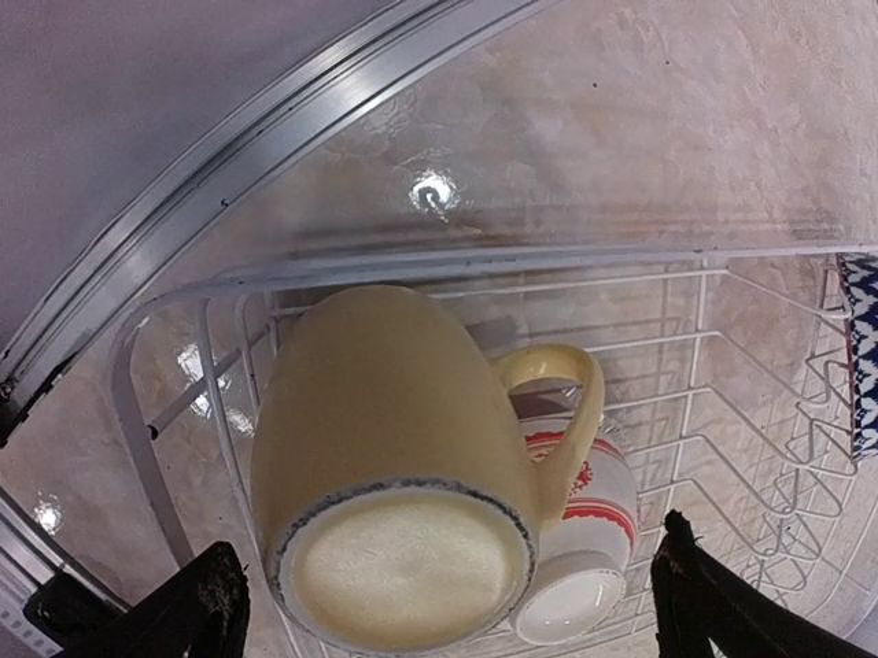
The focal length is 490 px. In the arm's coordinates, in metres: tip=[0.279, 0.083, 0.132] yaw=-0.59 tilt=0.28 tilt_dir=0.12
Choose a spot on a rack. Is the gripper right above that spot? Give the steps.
Rack: at (770, 503)
Going straight down, the gripper lands at: (446, 569)
Offset right in the image ~ 0.297 m
Offset up in the image ~ -0.151 m (measured in the arm's xy plane; from this camera angle, the point appears above the landing spot)
Image right, in the arm's axes = (cos(yaw), sin(yaw)) = (cos(-0.59), sin(-0.59)) = (0.831, -0.556)
Image up, in the arm's axes = (-sin(yaw), cos(yaw)) = (0.556, 0.831)
Move = offset right * image right + offset up * image up = 0.297 * (0.831, -0.556) + (-0.151) * (0.556, 0.831) = (0.163, -0.291) m
Goal = tip + move = (0.279, 0.083) + (0.163, -0.291) = (0.442, -0.208) m
Length of the move = sqrt(0.163**2 + (-0.291)**2) = 0.334 m
Lined up (within 0.02 m)? 0.334 >= 0.02, so no
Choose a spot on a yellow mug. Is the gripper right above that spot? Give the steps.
Yellow mug: at (404, 503)
Going straight down, the gripper lands at: (446, 569)
Offset right in the image ~ -0.008 m
Offset up in the image ~ 0.022 m
Image right, in the arm's axes = (cos(yaw), sin(yaw)) = (cos(-0.59), sin(-0.59)) = (0.831, -0.556)
Image up, in the arm's axes = (-sin(yaw), cos(yaw)) = (0.556, 0.831)
Move = offset right * image right + offset up * image up = -0.008 * (0.831, -0.556) + 0.022 * (0.556, 0.831) = (0.006, 0.023) m
Goal = tip + move = (0.279, 0.083) + (0.006, 0.023) = (0.285, 0.106) m
Length of the move = sqrt(0.006**2 + 0.023**2) = 0.024 m
Lined up (within 0.02 m)? 0.024 >= 0.02, so no
